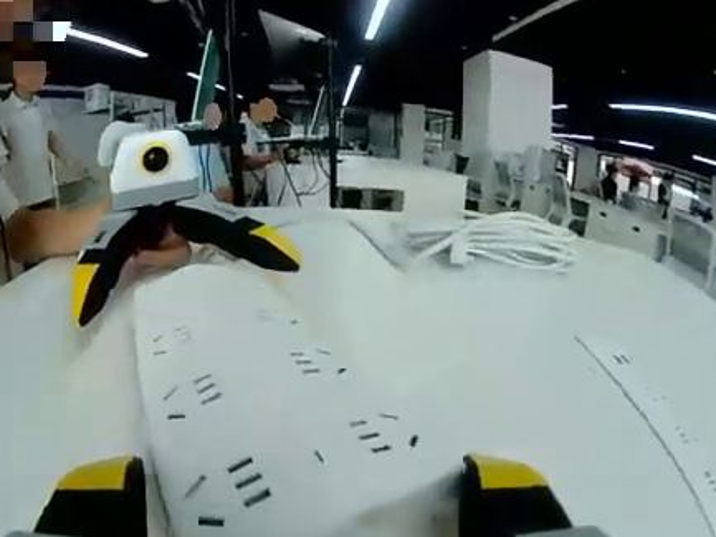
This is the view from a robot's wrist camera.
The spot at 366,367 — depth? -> Close to 19.1 centimeters.
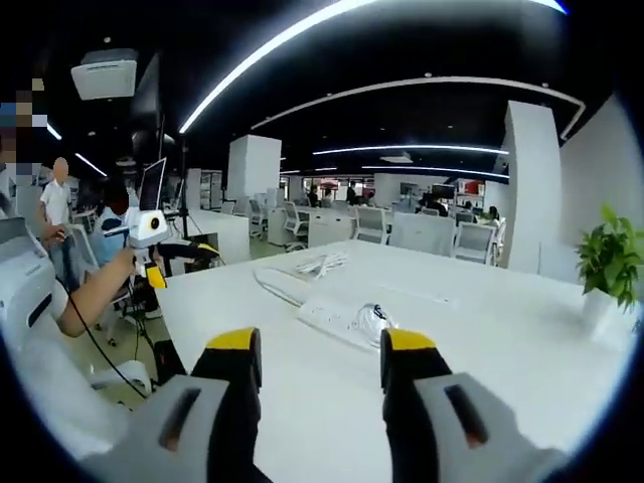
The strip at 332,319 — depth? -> Close to 41.9 centimeters.
